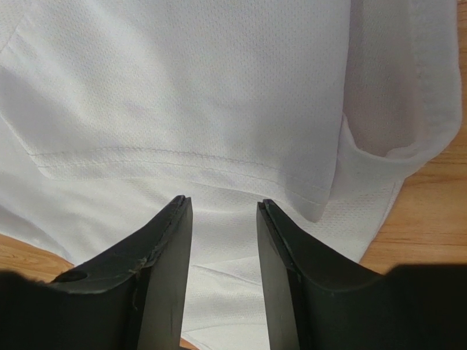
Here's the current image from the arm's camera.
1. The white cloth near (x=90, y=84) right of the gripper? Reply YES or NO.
NO
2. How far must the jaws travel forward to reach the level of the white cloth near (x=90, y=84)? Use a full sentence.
In the pointing direction, the distance still to close between the jaws and the white cloth near (x=90, y=84) is 0.059 metres.
